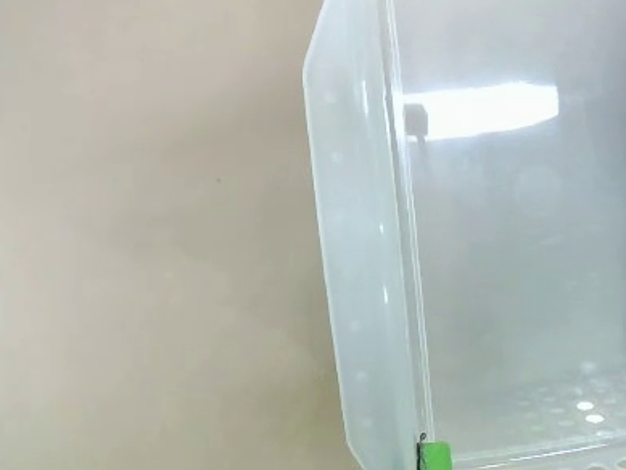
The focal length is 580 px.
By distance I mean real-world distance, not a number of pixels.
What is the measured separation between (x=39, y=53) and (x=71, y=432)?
6.11 inches

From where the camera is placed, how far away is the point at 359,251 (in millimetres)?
102

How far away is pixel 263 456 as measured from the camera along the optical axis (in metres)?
0.216

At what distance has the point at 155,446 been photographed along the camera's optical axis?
8.77 inches

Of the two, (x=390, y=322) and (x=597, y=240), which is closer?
(x=390, y=322)

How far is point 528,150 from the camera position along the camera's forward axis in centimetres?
18.3

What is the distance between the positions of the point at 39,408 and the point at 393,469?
0.185 metres

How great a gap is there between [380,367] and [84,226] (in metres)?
0.149

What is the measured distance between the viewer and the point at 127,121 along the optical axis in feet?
0.665

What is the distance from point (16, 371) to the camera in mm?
228

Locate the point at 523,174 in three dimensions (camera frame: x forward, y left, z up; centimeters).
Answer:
(18.5, -6.9, 2.1)

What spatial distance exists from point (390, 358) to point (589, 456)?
0.450 ft

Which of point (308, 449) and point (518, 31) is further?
point (308, 449)

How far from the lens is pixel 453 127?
0.609 ft

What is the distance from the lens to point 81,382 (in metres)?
0.223

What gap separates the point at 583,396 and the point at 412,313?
0.239ft

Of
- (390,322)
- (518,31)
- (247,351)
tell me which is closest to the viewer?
(390,322)

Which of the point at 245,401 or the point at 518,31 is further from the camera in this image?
the point at 245,401

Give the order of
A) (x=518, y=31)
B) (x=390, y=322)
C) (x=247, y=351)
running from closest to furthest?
1. (x=390, y=322)
2. (x=518, y=31)
3. (x=247, y=351)

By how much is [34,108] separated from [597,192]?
0.209 metres

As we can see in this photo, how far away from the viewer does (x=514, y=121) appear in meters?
0.183

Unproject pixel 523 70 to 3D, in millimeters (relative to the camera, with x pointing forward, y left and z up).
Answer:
(179, -68, 56)

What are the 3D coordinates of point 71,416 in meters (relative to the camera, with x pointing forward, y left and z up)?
(0.227, 0.105, -0.074)
